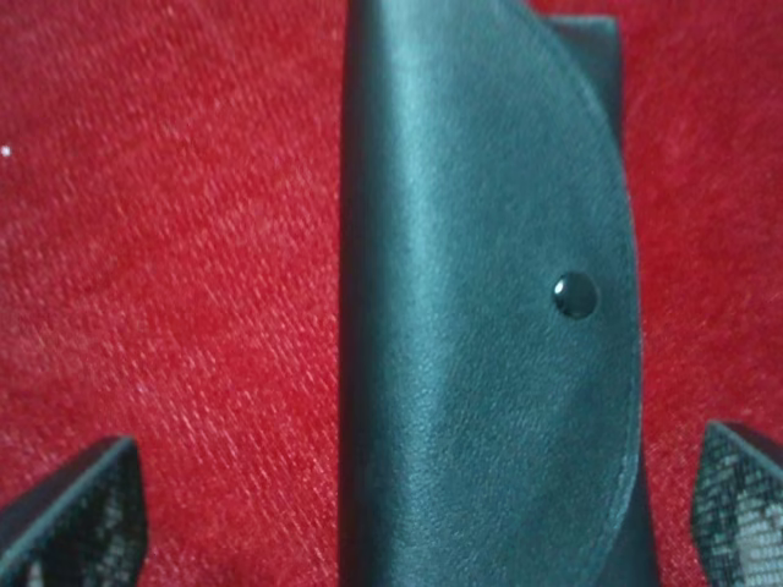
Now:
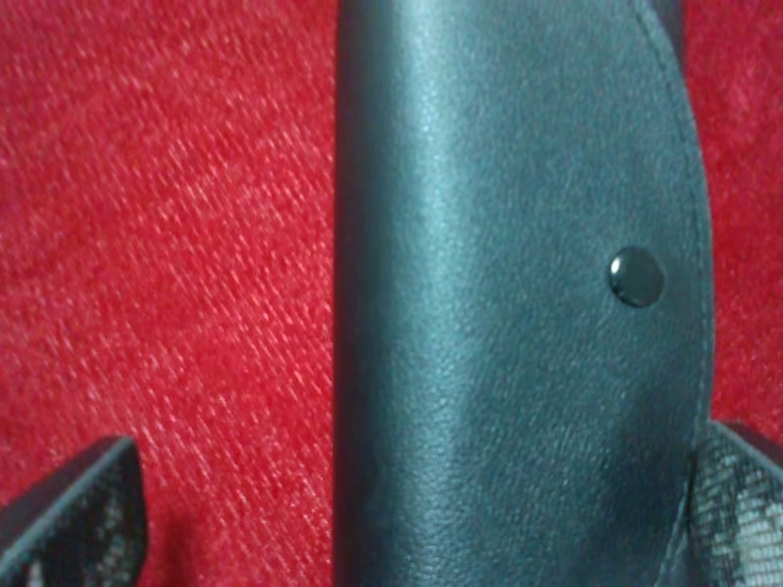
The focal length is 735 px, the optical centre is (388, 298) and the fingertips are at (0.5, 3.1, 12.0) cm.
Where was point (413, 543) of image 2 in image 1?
[400, 498]
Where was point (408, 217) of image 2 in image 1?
[397, 249]
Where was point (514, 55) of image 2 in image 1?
[480, 123]
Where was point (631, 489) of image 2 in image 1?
[574, 461]
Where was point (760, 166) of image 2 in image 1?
[691, 204]
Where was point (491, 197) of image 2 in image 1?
[462, 233]
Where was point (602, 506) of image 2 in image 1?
[549, 473]
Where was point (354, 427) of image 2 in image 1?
[354, 413]
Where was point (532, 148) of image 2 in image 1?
[495, 195]
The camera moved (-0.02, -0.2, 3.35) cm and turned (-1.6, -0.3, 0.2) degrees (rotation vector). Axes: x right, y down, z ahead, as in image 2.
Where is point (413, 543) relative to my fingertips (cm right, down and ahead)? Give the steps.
Same point in image 1: (400, 498)
Lens distortion: small
Corrected for the turn = (400, 498) rotated by (1.6, 0.3, -0.2) degrees = (404, 476)
Parallax in y = 476 - 543 = -67 px
Pixels from centre = 476 - 298 = 178 px
Depth = (focal length × move down - pixels from centre × move ahead) / parallax = (735 × (-0.2) - 178 × 3.35) / (-67) = (-147 - 596.3) / (-67) = -743.3 / (-67) = 11.1 cm
Right of the camera = (x - centre x) × depth / focal length = (413 - 388) × 11.1 / 735 = 0.4 cm
Down from the camera = (y - centre y) × depth / focal length = (543 - 298) × 11.1 / 735 = 3.7 cm
Offset = (right, down, depth) - fingertips = (0.4, 3.7, 11.1) - (0.5, 3.1, 12.0) = (-0.1, 0.6, -0.9) cm
Between the fingers? yes
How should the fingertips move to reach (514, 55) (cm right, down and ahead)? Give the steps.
Same point in image 1: (480, 123)
Lens distortion: small
Corrected for the turn = (480, 123) rotated by (1.6, 0.3, -0.2) degrees = (484, 101)
Parallax in y = 101 - 55 = 46 px
Pixels from centre = 101 - 298 = -197 px
Depth = (focal length × move down - pixels from centre × move ahead) / parallax = (735 × (-0.2) - (-197) × 3.35) / 46 = (-147 - (-659.95)) / 46 = 512.95 / 46 = 11.2 cm
Right of the camera = (x - centre x) × depth / focal length = (514 - 388) × 11.2 / 735 = 1.9 cm
Down from the camera = (y - centre y) × depth / focal length = (55 - 298) × 11.2 / 735 = -3.7 cm
Offset = (right, down, depth) - fingertips = (1.9, -3.7, 11.2) - (0.5, 3.1, 12.0) = (1.4, -6.8, -0.8) cm
Between the fingers? no
